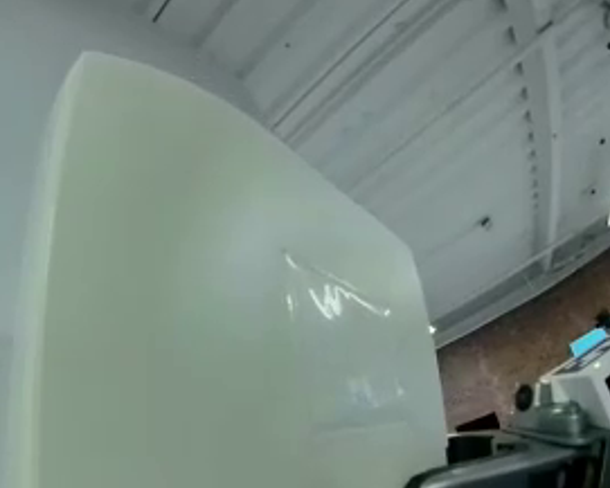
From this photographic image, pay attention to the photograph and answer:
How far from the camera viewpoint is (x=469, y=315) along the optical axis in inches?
227.03

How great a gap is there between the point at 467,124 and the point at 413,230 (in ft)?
3.476

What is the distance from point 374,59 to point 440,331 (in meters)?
5.067

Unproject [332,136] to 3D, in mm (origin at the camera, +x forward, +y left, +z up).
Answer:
(2033, -163, 609)

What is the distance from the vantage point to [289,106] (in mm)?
1767

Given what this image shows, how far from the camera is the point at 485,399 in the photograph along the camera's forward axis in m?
5.163

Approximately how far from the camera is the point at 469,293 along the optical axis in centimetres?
521.2

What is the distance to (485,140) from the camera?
8.358 ft

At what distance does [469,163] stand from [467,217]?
764 mm

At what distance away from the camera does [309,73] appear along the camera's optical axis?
167.4 cm

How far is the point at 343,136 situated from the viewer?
6.788 feet

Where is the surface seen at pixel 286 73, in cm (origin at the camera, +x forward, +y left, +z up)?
(161.9, 5.1, 79.8)

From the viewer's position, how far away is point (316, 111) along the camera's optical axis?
6.099 ft

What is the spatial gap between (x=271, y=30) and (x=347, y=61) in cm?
42.7

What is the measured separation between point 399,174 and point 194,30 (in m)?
1.651

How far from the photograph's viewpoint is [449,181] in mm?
2779

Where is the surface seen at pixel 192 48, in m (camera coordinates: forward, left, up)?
(1.275, 0.386, 0.790)
